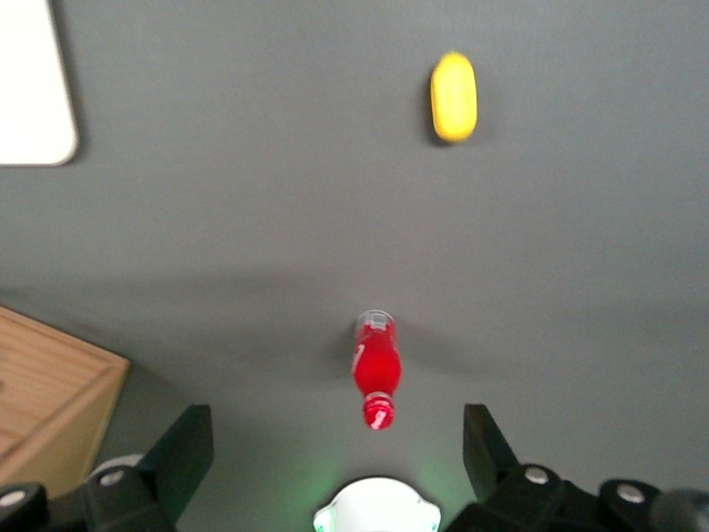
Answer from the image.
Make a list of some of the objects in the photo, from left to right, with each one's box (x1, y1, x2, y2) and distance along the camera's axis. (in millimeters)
- white rectangular object: [0, 0, 78, 165]; 469 mm
- wooden box: [0, 307, 129, 498]; 464 mm
- red bottle: [352, 310, 401, 430]; 413 mm
- yellow oblong object: [431, 51, 477, 143]; 425 mm

